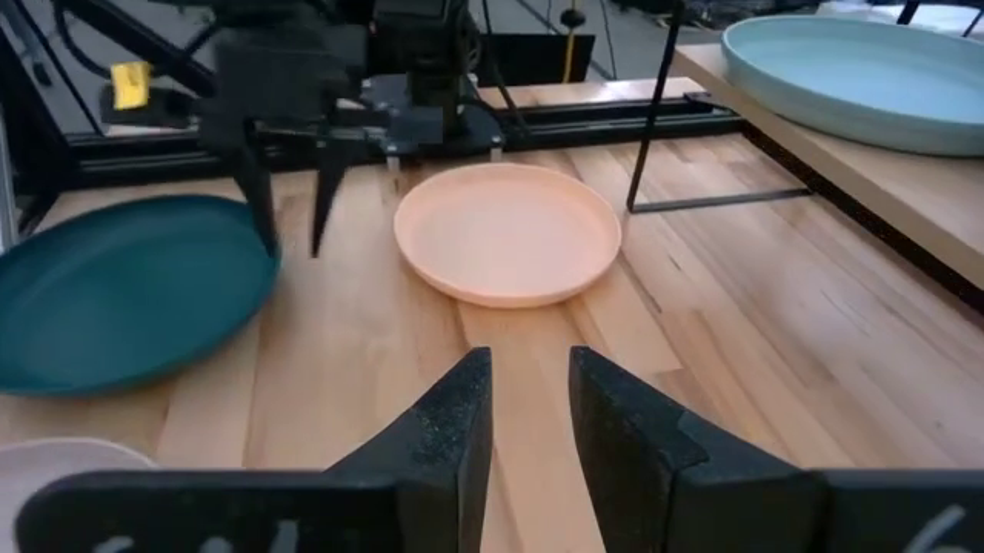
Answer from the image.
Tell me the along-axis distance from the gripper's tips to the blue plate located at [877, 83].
about 24.5 cm
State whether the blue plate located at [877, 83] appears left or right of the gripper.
right
